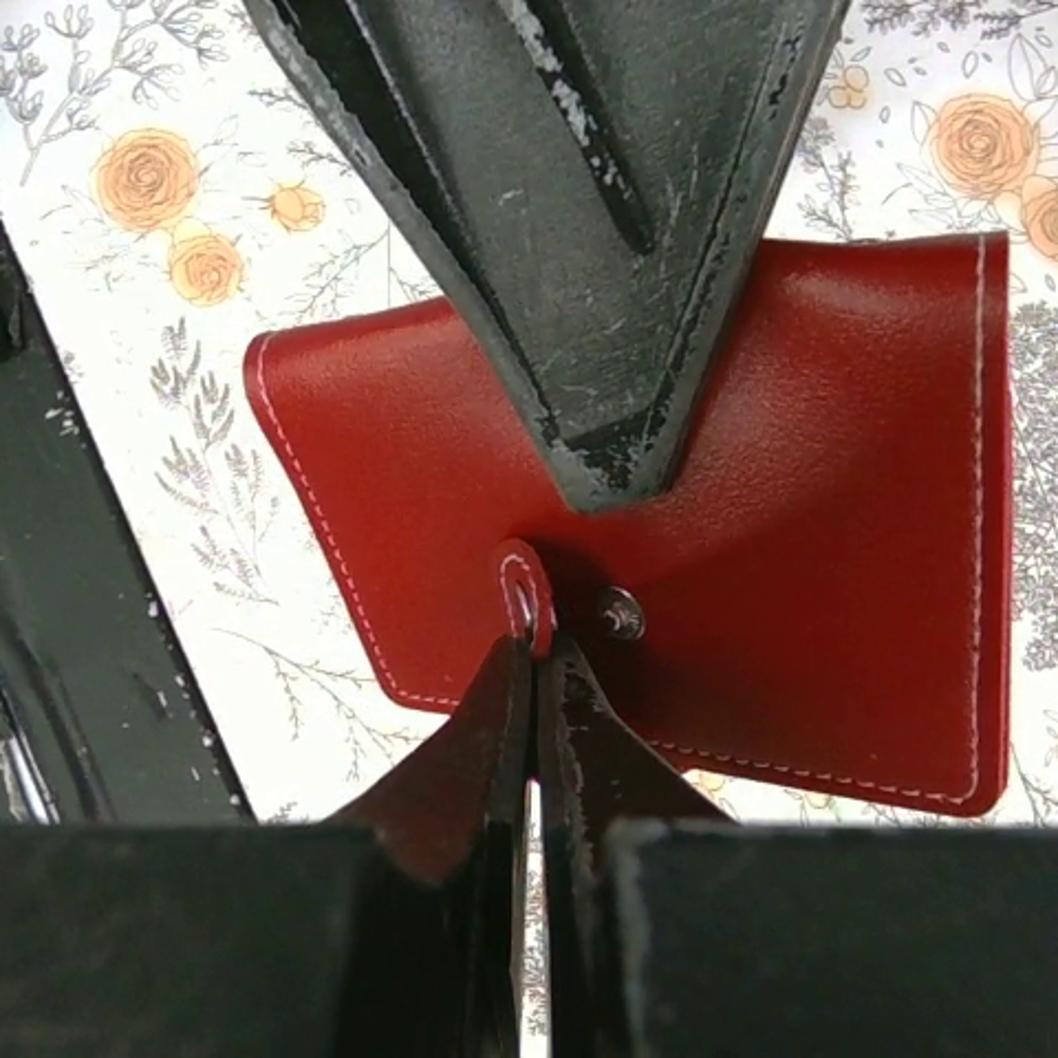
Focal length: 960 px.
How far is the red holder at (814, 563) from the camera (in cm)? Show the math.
Physical span ~ 9.7 cm
Opposite edges: (319, 539), (1009, 524)
Span in the image = sqrt((1009 - 319)**2 + (539 - 524)**2) = 690 px
Depth = focal length * physical span / span in the image = 960 * 9.7 / 690 = 13.5 cm
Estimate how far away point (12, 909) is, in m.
0.032
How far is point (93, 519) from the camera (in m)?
0.336
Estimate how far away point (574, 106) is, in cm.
10.1
